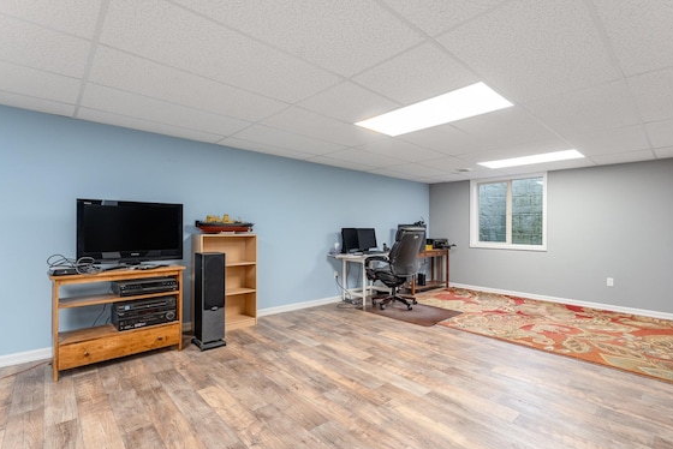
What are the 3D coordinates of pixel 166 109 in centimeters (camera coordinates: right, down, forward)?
(-145, -98, 290)

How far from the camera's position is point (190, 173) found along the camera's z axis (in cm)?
388

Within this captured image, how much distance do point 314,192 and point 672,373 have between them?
4.29 m

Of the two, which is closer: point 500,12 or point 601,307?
point 500,12

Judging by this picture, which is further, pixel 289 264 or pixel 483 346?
pixel 289 264

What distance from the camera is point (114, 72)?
7.34 ft

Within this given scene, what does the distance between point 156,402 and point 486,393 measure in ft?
7.55

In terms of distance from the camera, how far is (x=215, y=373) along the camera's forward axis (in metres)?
2.73

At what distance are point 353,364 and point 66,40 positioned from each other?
293cm

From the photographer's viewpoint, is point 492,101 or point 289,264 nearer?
point 492,101

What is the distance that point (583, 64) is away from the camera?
1.89 m

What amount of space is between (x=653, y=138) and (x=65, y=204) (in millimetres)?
5836

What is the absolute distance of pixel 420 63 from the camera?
1953 mm

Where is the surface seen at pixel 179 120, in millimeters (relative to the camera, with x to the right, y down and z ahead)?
(-1465, -976, 3184)

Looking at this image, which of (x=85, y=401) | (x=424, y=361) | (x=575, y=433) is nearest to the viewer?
(x=575, y=433)

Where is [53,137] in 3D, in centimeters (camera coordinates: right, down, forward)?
(-254, -78, 311)

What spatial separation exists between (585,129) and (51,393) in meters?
4.95

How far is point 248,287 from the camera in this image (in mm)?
4190

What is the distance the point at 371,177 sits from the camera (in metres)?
5.90

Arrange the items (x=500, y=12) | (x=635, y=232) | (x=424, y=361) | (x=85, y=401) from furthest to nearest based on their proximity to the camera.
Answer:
(x=635, y=232)
(x=424, y=361)
(x=85, y=401)
(x=500, y=12)

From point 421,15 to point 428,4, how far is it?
0.07m

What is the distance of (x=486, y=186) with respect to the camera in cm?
629

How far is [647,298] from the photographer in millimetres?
4332
